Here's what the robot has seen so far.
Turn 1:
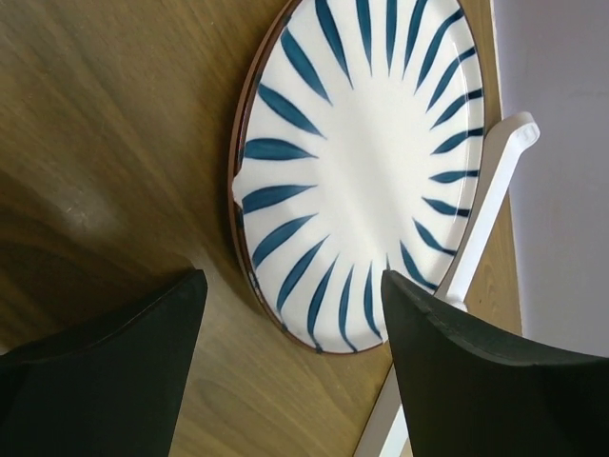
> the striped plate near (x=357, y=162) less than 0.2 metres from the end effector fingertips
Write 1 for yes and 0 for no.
1
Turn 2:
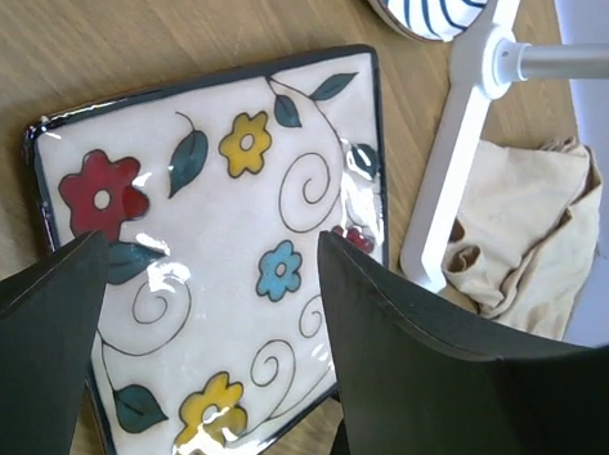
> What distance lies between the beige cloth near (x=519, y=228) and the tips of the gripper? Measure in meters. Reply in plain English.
From the end effector fingertips to the beige cloth near (x=519, y=228) it is 0.429 metres.
